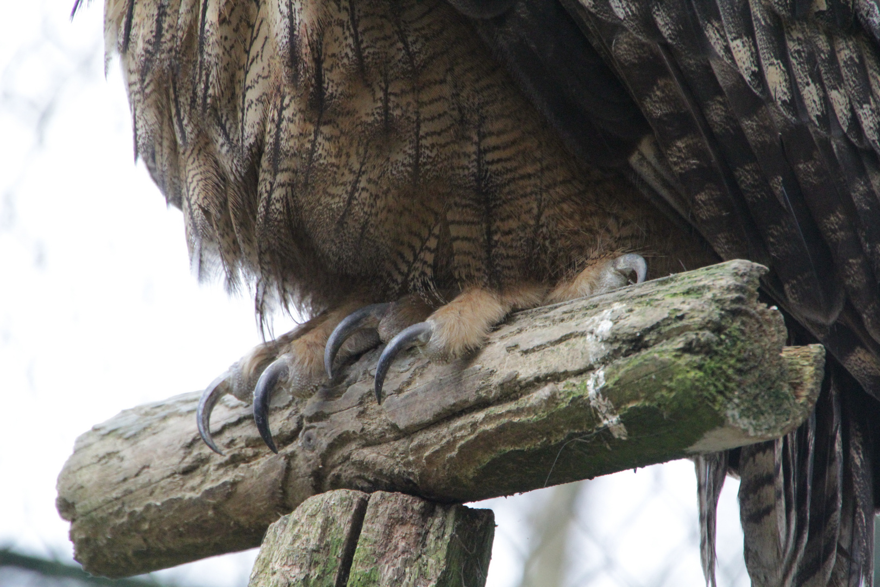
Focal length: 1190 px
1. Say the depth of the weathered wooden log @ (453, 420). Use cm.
Around 53.3 cm.
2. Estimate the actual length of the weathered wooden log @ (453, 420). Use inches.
Around 13.4 in.
